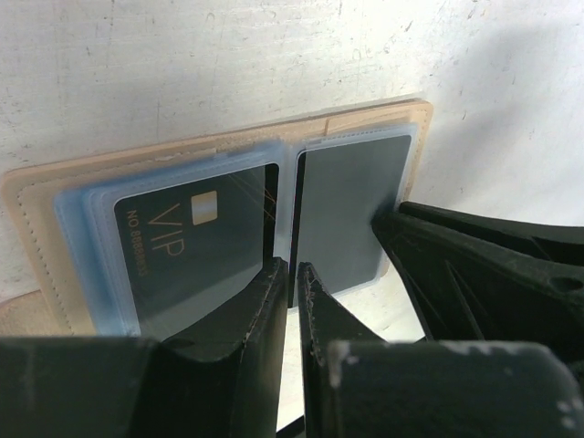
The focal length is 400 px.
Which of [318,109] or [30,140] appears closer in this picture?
[30,140]

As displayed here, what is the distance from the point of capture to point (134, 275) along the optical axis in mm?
129

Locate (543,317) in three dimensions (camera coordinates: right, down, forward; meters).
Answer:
(0.087, 0.034, 0.132)

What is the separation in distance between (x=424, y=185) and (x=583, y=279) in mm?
102

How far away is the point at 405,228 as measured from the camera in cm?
17.2

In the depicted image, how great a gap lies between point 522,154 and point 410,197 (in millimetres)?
112

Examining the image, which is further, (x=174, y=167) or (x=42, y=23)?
(x=174, y=167)

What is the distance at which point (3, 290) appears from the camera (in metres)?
0.118

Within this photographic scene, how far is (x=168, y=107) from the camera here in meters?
0.116

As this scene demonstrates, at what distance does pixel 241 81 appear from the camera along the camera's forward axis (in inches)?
4.87

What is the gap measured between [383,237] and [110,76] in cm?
12.9

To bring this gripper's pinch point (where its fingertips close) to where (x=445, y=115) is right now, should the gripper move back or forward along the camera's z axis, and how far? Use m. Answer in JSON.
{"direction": "forward", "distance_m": 0.043}

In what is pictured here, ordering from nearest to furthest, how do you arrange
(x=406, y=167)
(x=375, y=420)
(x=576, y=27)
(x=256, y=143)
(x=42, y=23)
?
(x=375, y=420) < (x=42, y=23) < (x=256, y=143) < (x=406, y=167) < (x=576, y=27)

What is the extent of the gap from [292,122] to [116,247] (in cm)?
7.2

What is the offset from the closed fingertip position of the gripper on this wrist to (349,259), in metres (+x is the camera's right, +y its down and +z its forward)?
(0.029, 0.002, 0.049)

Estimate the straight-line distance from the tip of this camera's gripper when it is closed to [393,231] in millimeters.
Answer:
56

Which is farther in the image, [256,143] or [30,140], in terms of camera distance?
[256,143]

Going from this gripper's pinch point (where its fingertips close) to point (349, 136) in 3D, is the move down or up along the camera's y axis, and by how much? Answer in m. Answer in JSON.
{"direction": "up", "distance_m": 0.052}

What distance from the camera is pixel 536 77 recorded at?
22.1 centimetres

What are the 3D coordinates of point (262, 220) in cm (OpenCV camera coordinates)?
(-1.1, 0.1, 15.0)

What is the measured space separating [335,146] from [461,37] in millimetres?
76

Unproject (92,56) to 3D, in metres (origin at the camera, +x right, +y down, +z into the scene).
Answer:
(-0.049, -0.040, 0.098)

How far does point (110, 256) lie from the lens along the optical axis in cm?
12.2

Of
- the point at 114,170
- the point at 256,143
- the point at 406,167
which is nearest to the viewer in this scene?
the point at 114,170

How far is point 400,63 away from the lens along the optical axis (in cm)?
15.6

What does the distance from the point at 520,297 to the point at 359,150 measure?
8.2cm

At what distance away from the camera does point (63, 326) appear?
5.27 inches
